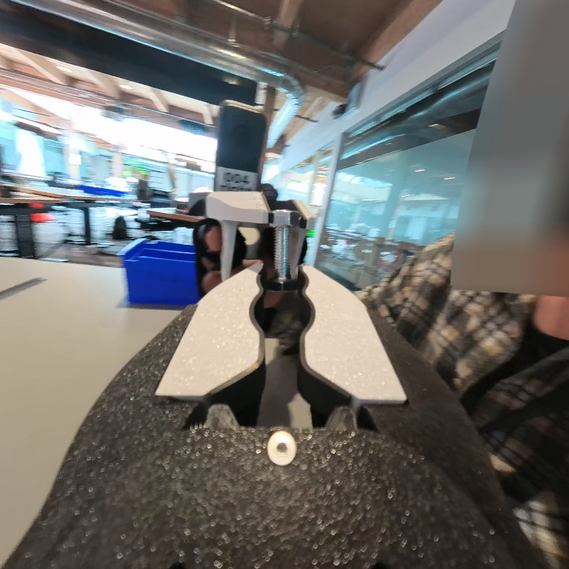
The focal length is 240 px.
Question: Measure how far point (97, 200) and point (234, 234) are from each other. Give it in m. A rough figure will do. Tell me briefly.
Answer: Straight-line distance, point (97, 200) to point (234, 234): 4.25 m.

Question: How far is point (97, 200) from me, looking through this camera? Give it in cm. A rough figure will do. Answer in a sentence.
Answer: From the viewpoint of this photo, point (97, 200) is 332 cm away.

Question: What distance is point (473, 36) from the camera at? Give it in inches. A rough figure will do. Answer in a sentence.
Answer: The estimated depth of point (473, 36) from the camera is 72 in.

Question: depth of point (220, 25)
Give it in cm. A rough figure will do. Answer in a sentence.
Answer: From the viewpoint of this photo, point (220, 25) is 303 cm away.

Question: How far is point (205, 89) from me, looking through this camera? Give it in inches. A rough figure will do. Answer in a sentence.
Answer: The camera sees point (205, 89) at a depth of 141 in.

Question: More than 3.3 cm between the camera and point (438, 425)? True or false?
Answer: true

